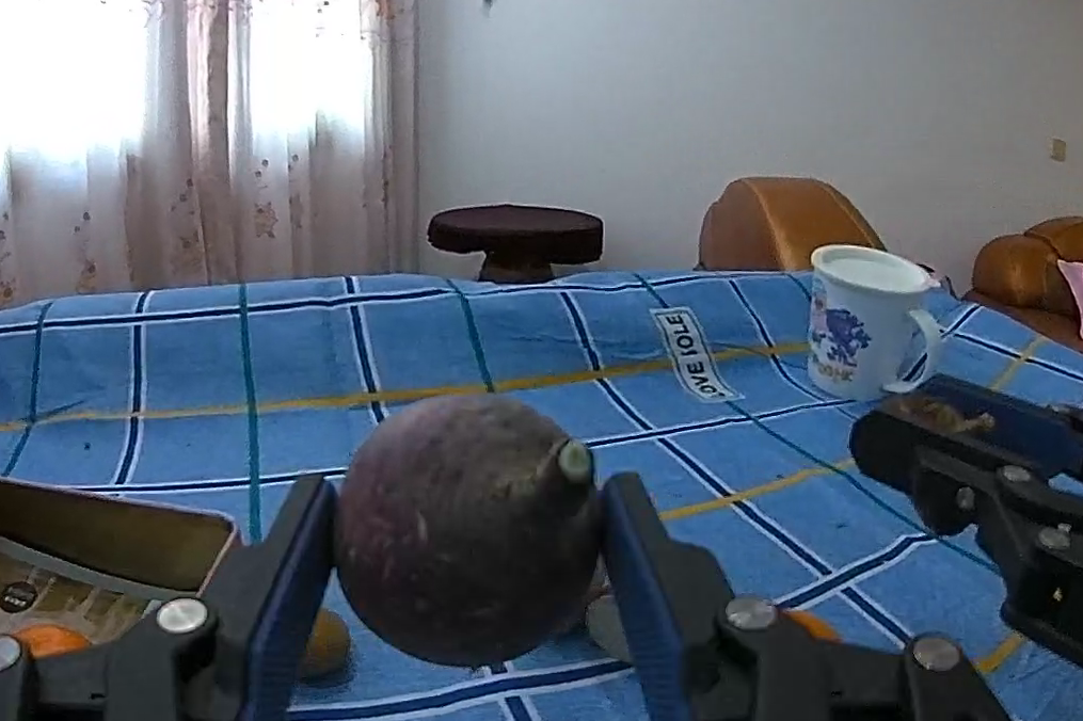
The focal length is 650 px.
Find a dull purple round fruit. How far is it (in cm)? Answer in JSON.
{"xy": [471, 526], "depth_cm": 9.7}
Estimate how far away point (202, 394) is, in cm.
39.5
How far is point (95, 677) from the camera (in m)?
0.066
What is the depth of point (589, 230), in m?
2.111
